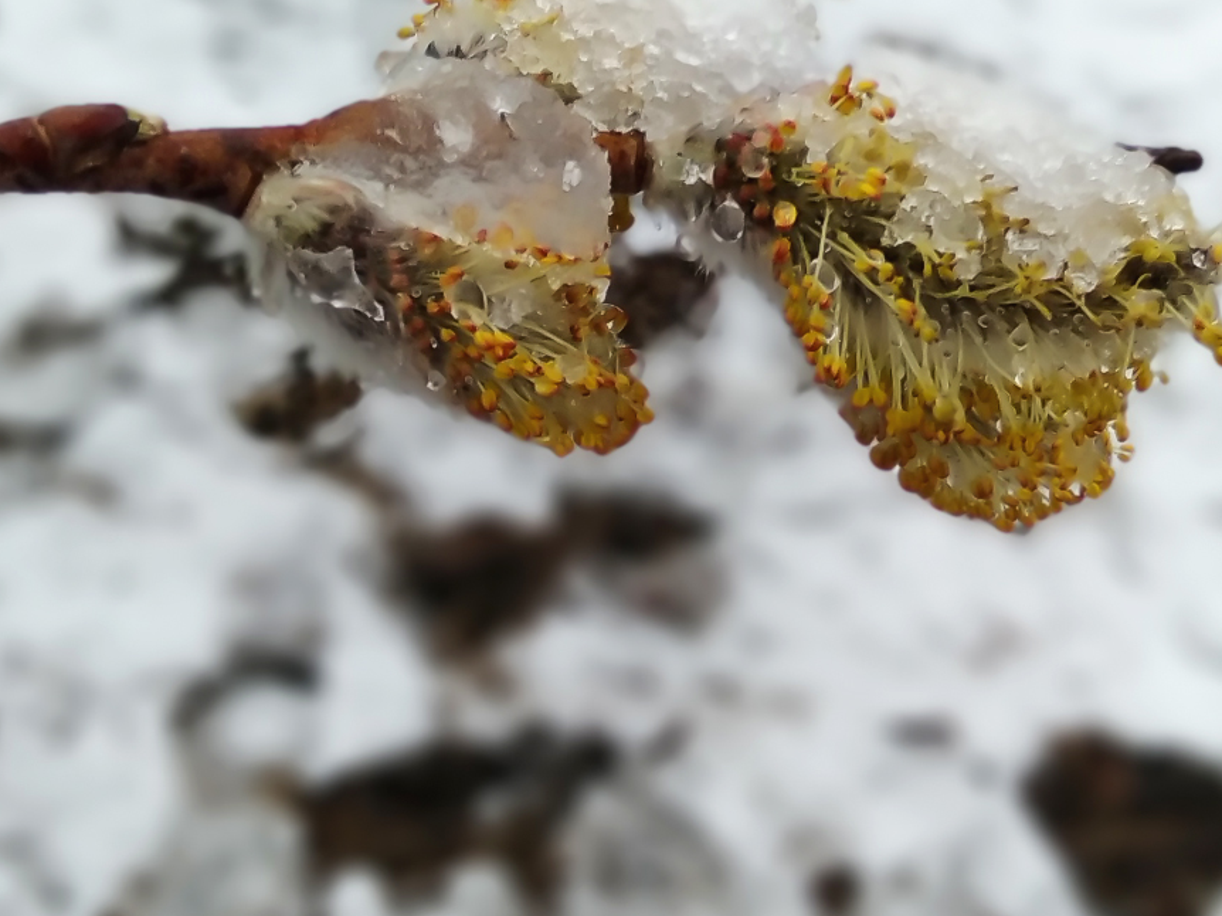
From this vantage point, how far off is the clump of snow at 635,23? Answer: The clump of snow at 635,23 sits about 92 mm away.
